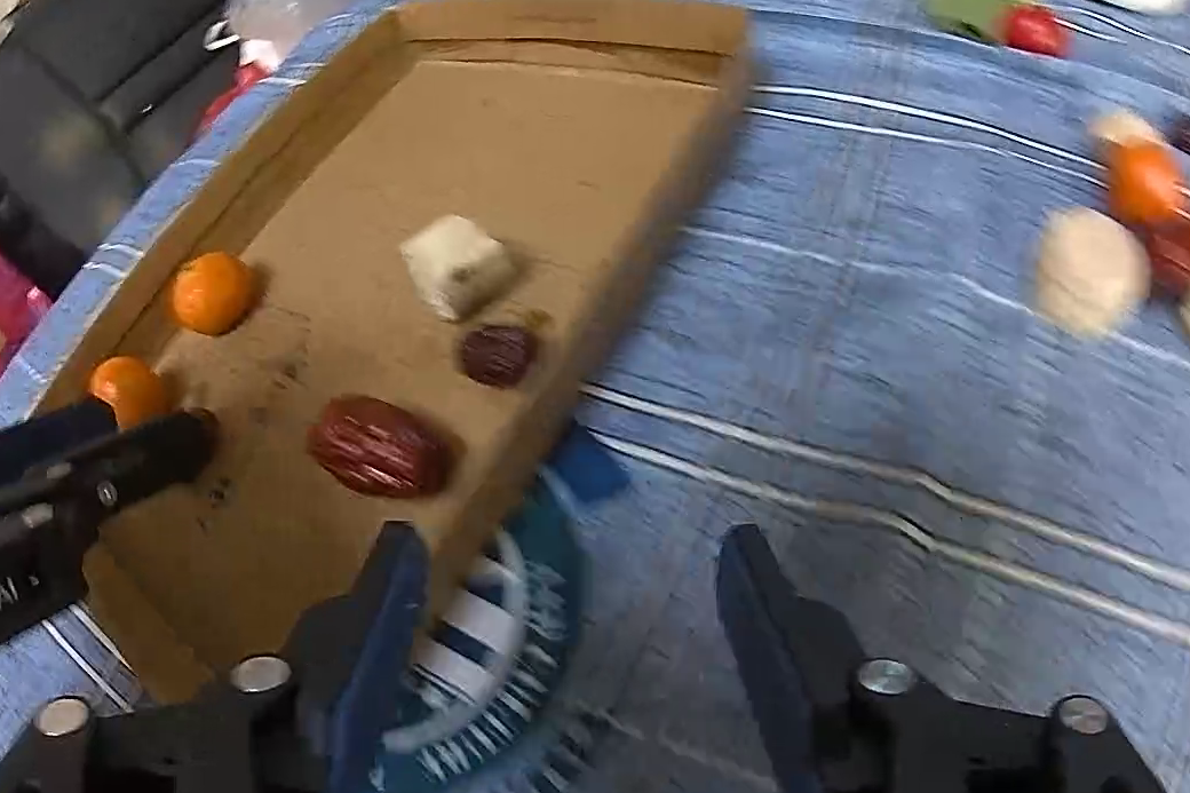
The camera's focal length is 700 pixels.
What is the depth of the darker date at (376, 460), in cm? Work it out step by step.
True size ≈ 2.8 cm
Endpoints: (362, 494), (399, 407)
Apparent size = √((399 - 362)² + (494 - 407)²) = 95 px
Depth = focal length × true size / apparent size = 700 × 2.8 / 95 = 20.6 cm
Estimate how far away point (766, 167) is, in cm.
24.7
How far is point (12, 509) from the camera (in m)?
0.108
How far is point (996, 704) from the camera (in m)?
0.131
